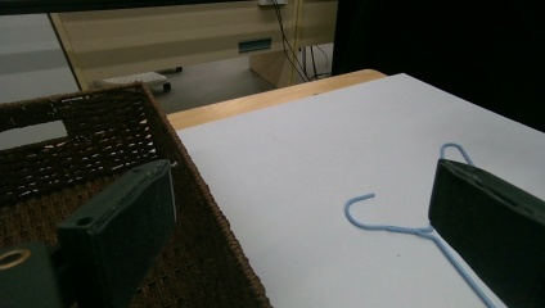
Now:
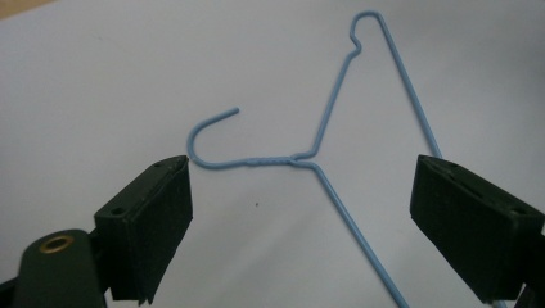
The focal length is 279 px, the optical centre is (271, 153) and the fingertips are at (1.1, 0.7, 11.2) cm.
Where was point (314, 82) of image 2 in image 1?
[423, 184]
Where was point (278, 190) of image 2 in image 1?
[411, 249]
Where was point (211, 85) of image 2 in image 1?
[353, 176]
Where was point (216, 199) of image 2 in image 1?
[370, 248]
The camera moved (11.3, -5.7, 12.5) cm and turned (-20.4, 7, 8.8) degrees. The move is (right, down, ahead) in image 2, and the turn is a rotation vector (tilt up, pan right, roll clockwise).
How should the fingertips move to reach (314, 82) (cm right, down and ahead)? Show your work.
Match in image 1: (423, 184)
Lens distortion: small
Without the rotation = (423, 184) rotated by (20.4, -7, -8.8) degrees = (381, 63)
Parallax in x = 381 - 314 = 67 px
Pixels from centre = 381 - 271 = 110 px
Depth = (focal length * move right - pixels from centre * move ahead) / parallax = (279 * 11.3 - 110 * 12.5) / 67 = (3152.7 - 1375) / 67 = 1777.7 / 67 = 26.5 cm
Right of the camera = (x - centre x) * depth / focal length = (314 - 271) * 26.5 / 279 = 4.1 cm
Down from the camera = (y - centre y) * depth / focal length = (82 - 153) * 26.5 / 279 = -6.7 cm
From the fingertips = (right, down, depth) - fingertips = (4.1, -6.7, 26.5) - (1.1, 0.7, 11.2) = (3.0, -7.4, 15.3) cm
If I closed now, would that point be between the fingertips? no
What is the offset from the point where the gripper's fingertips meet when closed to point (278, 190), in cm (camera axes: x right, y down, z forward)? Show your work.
Match in image 1: (411, 249)
Lens distortion: small
Without the rotation = (411, 249) rotated by (20.4, -7, -8.8) degrees = (370, 127)
Parallax in x = 370 - 278 = 92 px
Pixels from centre = 370 - 271 = 99 px
Depth = (focal length * move right - pixels from centre * move ahead) / parallax = (279 * 11.3 - 99 * 12.5) / 92 = (3152.7 - 1237.5) / 92 = 1915.2 / 92 = 20.8 cm
Right of the camera = (x - centre x) * depth / focal length = (278 - 271) * 20.8 / 279 = 0.5 cm
Down from the camera = (y - centre y) * depth / focal length = (190 - 153) * 20.8 / 279 = 2.8 cm
From the fingertips = (right, down, depth) - fingertips = (0.5, 2.8, 20.8) - (1.1, 0.7, 11.2) = (-0.6, 2.1, 9.6) cm
If I closed now, would that point be between the fingertips? no
